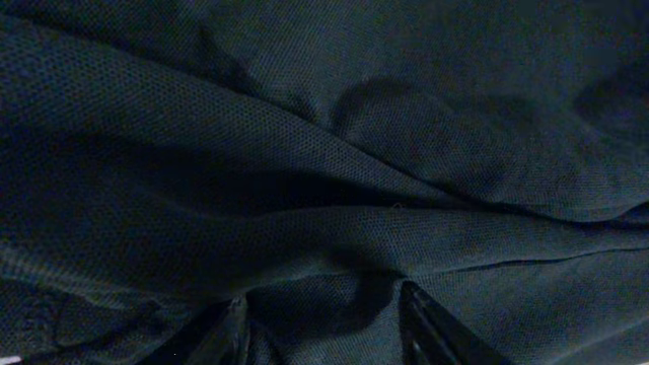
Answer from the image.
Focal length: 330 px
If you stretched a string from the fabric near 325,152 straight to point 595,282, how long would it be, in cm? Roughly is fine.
13

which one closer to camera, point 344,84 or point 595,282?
point 344,84

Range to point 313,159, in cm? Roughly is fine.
10

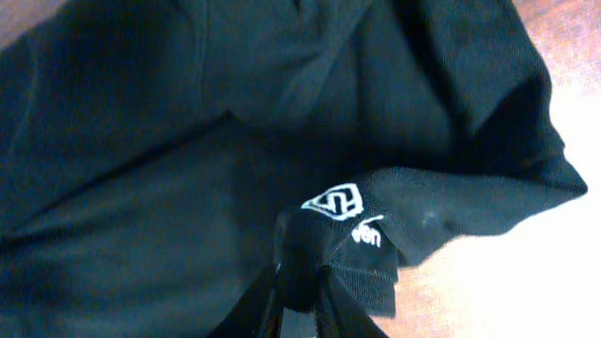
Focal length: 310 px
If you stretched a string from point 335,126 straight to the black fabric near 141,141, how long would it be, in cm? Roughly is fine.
13

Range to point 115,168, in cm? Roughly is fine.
21

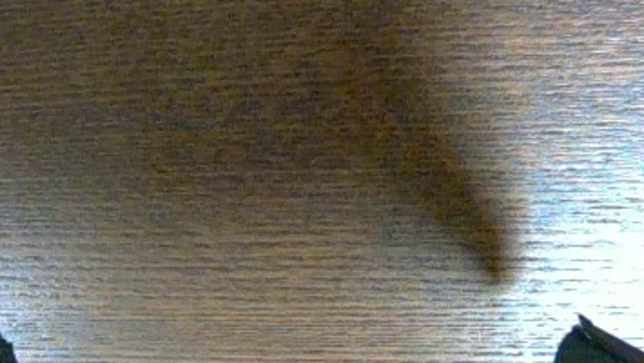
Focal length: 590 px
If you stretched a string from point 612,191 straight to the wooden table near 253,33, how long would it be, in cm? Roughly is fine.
7

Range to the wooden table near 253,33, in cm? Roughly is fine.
10

